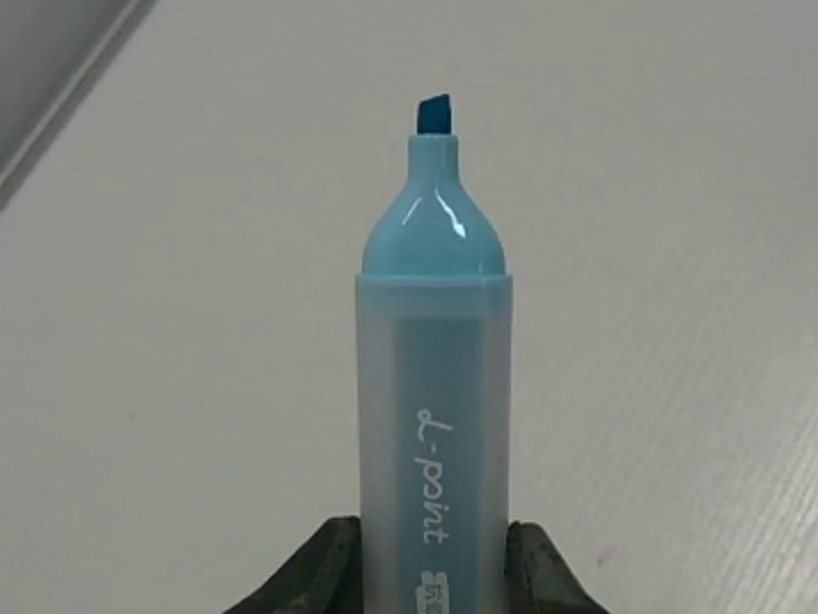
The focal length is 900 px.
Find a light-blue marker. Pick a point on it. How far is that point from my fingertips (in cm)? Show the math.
Where the fingertips would meet: pixel (431, 541), depth ≈ 14.9 cm
Light-blue marker: pixel (431, 280), depth ≈ 12.7 cm
Forward = object depth - fingertip depth = 12.7 - 14.9 = -2.2 cm
Right of the fingertips ≈ 0.1 cm
Down from the fingertips ≈ -3.9 cm
Straight-line distance = √(forward² + right² + down²) = √((-2.2)² + 0.1² + (-3.9)²) = 4.5 cm
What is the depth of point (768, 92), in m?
0.410
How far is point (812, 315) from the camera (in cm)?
36.6
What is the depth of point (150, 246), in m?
0.496
